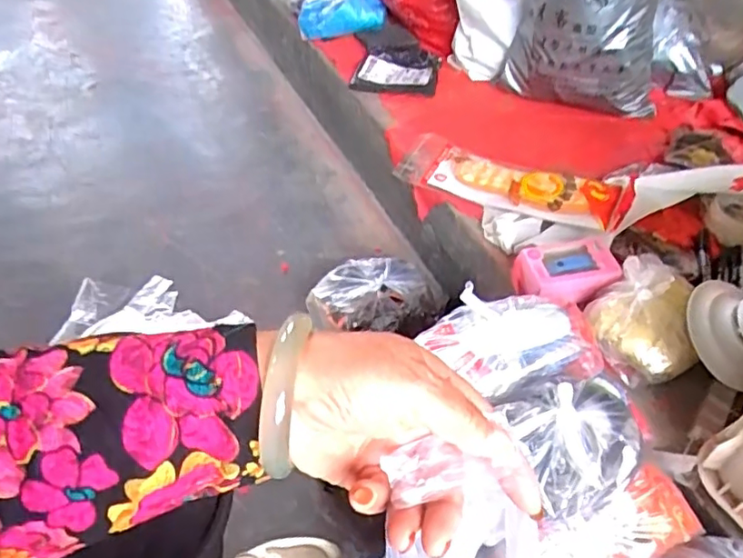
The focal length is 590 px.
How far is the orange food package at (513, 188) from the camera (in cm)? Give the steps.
Edges: (404, 157), (626, 208)
True size ≈ 32.5 cm
Size in pixels = √((626 - 404)² + (208 - 157)²) = 228 px
Distance from the camera = focal length × true size / size in pixels = 590 × 32.5 / 228 = 84.1 cm
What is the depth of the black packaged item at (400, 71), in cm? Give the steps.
Edges: (355, 70), (437, 75)
True size ≈ 14.4 cm
Size in pixels = √((437 - 355)² + (75 - 70)²) = 82 px
Distance from the camera = focal length × true size / size in pixels = 590 × 14.4 / 82 = 103.6 cm
